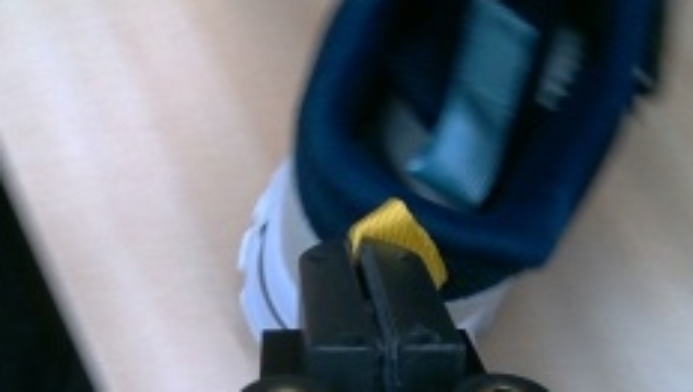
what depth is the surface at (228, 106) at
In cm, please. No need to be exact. I'd estimate 23 cm.
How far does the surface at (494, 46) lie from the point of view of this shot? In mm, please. It's about 141 mm away.
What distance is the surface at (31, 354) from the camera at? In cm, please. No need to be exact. Its depth is about 26 cm.
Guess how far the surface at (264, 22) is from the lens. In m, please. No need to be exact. Around 0.24 m.
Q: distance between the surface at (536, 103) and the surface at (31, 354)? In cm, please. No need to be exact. The distance is about 22 cm.
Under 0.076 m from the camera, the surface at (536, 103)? No.
